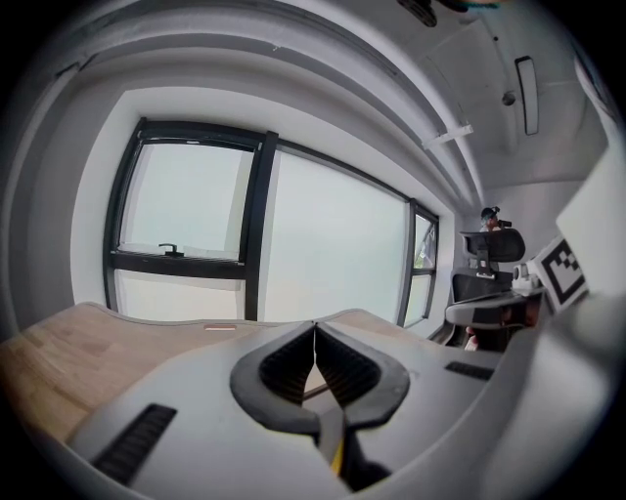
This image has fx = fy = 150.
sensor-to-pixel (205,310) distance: 746 millimeters
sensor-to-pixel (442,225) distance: 1843 millimeters
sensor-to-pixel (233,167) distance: 792 millimeters
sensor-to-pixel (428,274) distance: 1856 millimeters
